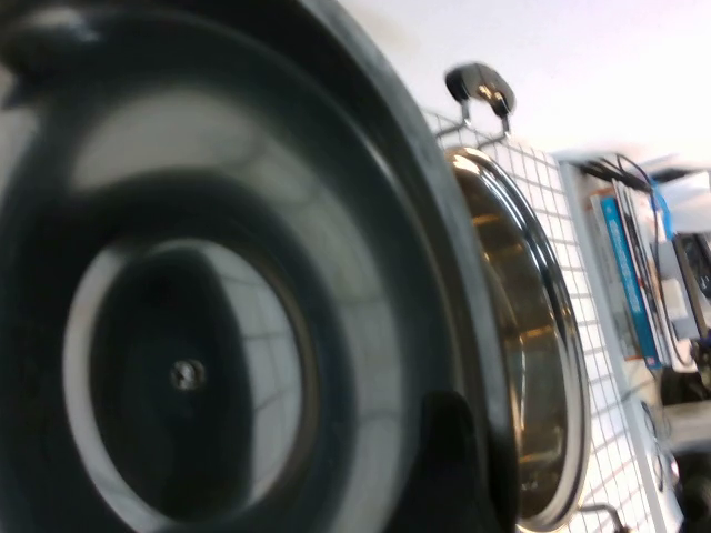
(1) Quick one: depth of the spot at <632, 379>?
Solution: about 1.128 m
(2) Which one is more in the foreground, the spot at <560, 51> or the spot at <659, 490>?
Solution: the spot at <560, 51>
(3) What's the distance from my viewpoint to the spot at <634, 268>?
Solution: about 1.112 m
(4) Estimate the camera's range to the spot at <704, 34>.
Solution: about 0.622 m
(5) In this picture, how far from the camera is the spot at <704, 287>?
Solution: about 1.229 m
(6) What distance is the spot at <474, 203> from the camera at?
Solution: about 0.457 m
